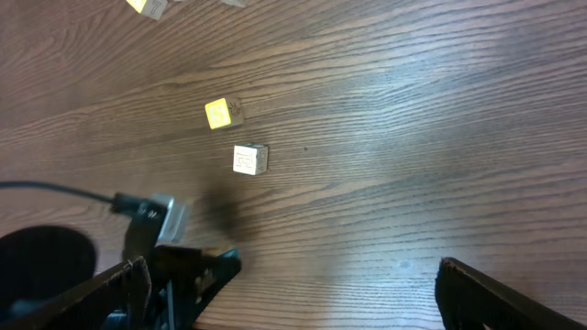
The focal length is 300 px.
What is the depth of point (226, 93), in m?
0.369
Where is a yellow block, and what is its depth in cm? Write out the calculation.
Position in the image: (218, 112)
Edges: (207, 116), (242, 109)
Span in pixels = √((242 − 207)² + (116 − 109)²) = 36 px
Real span ≈ 4.2 cm
Distance = focal length × real span / span in pixels = 300 × 4.2 / 36 = 35.0 cm
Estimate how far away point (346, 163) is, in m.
0.324
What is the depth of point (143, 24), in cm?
40.4
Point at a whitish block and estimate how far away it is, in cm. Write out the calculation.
Position in the image: (249, 158)
Edges: (233, 157), (267, 161)
Span in pixels = √((267 − 233)² + (161 − 157)²) = 34 px
Real span ≈ 3.9 cm
Distance = focal length × real span / span in pixels = 300 × 3.9 / 34 = 34.4 cm
